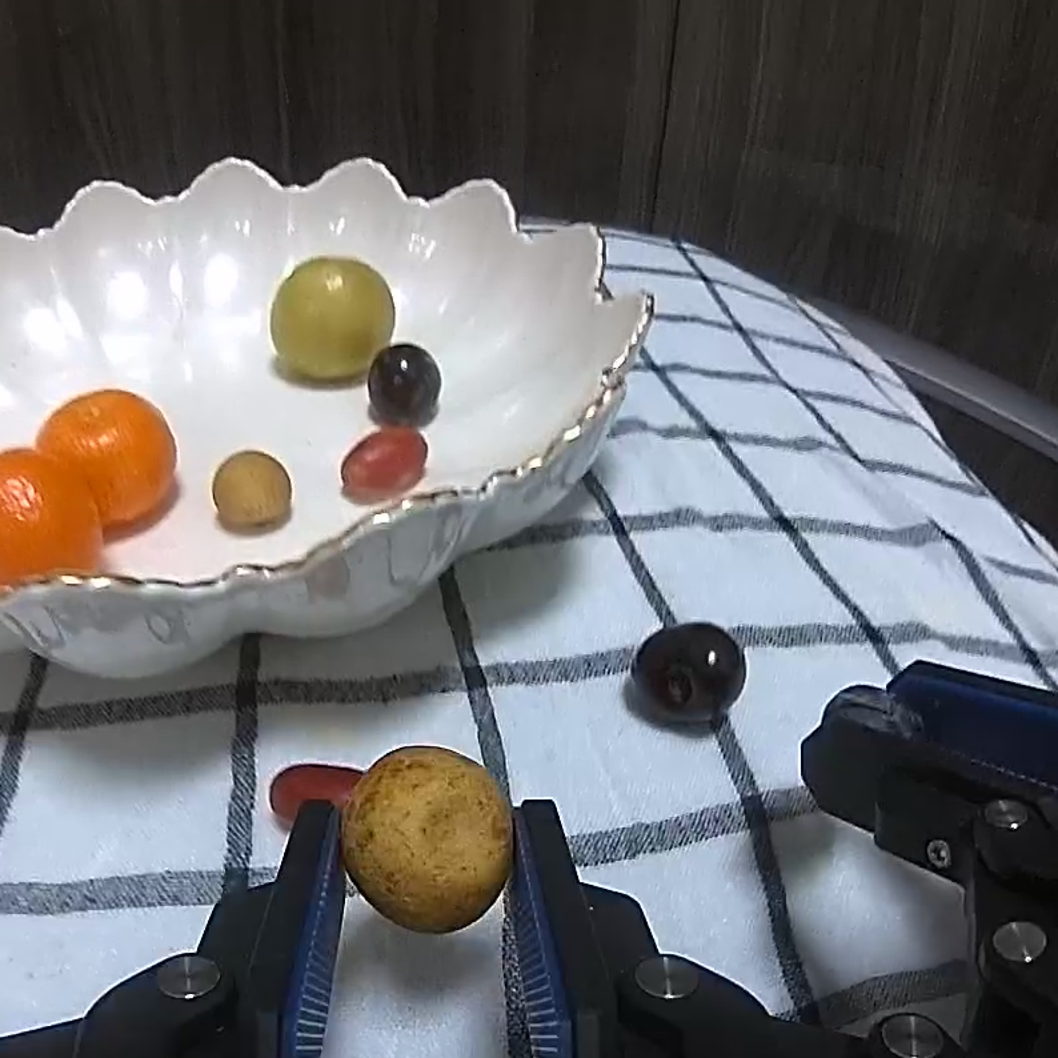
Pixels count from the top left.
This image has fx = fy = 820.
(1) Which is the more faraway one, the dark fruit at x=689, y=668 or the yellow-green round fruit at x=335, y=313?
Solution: yellow-green round fruit
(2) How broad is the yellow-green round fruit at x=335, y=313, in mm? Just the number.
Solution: 45
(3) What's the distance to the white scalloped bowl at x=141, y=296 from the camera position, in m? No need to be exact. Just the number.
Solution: 0.32
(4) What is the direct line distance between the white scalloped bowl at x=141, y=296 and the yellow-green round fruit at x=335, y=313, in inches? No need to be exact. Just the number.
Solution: 4
